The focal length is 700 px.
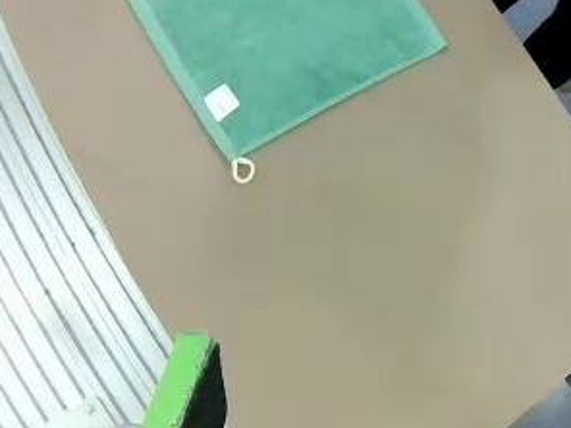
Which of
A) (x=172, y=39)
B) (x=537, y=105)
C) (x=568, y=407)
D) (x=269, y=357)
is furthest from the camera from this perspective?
(x=568, y=407)

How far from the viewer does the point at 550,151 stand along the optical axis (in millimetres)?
877

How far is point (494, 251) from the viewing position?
831 millimetres

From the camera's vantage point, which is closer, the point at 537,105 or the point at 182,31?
the point at 182,31

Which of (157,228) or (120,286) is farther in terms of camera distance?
(120,286)

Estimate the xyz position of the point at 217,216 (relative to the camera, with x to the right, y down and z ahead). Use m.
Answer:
(-0.077, 0.004, 0.786)

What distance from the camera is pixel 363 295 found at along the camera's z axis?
79.2cm

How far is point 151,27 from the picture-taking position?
0.82 metres

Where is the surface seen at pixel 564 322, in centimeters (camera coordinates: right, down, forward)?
(34.7, 14.2, 82.6)

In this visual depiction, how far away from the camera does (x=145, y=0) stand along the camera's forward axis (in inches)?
32.55

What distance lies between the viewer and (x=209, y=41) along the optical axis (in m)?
0.83

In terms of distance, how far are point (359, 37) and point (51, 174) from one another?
1.460 ft

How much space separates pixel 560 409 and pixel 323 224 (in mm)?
1256

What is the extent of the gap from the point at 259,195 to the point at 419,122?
22.3 centimetres

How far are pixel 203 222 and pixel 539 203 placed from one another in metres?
0.42

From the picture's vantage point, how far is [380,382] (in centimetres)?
77.3

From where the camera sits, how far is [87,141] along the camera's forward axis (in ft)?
2.55
